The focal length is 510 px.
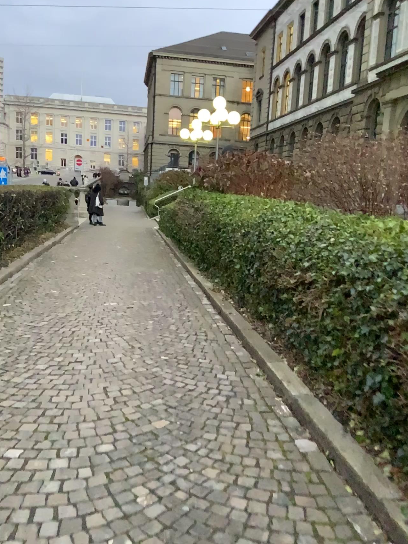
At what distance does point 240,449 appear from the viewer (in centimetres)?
295

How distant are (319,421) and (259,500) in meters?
0.87

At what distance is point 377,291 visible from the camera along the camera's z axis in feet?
10.9

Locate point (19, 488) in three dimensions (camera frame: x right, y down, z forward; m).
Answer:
(-0.89, 1.05, 2.50)

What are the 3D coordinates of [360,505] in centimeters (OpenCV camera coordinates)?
(75, 111, 244)

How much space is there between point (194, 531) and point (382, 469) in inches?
42.7

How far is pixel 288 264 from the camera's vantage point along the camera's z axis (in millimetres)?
4955

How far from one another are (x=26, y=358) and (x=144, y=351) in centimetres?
100

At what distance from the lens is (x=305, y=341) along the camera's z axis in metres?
4.19

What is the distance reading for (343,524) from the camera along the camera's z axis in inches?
90.8

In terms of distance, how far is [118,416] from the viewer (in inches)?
130

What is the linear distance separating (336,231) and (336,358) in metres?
1.39

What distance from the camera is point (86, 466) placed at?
2.69m

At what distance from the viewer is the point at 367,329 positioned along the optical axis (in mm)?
3243

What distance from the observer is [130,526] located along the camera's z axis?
7.34ft

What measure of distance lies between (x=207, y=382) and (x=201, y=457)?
1130 mm

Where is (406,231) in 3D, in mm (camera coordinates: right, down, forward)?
(1503, -302, 3743)

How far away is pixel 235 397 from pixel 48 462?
1.44 metres
